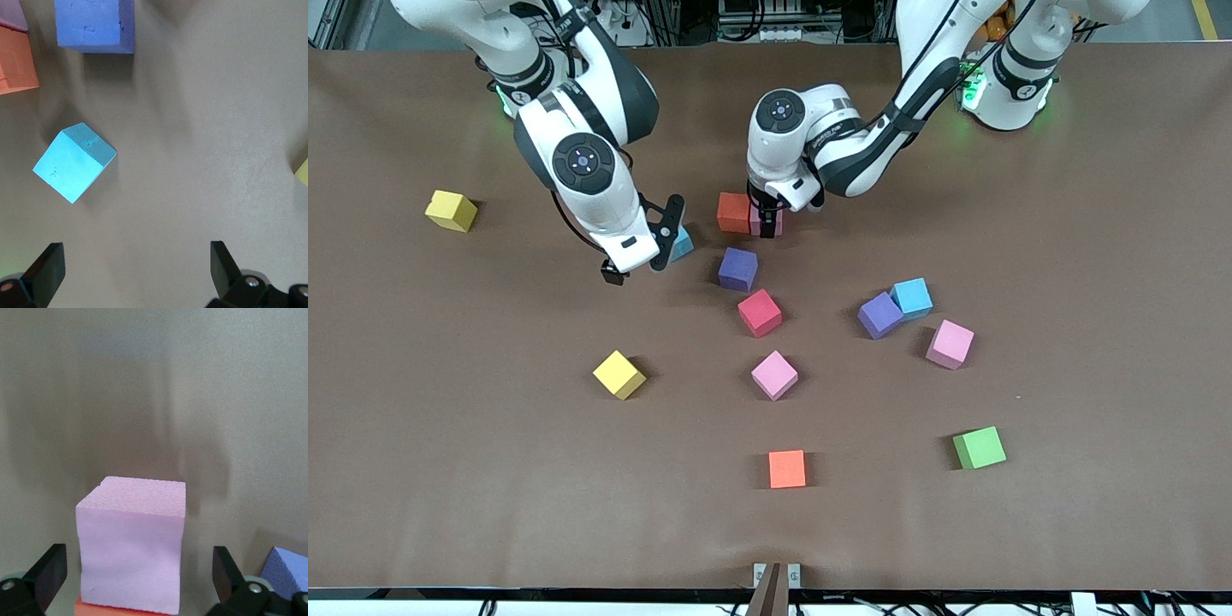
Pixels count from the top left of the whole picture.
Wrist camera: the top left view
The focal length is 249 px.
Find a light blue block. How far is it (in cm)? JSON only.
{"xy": [74, 162], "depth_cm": 26.0}
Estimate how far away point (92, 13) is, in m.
0.219
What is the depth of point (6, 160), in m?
0.340
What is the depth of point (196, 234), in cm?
33.1
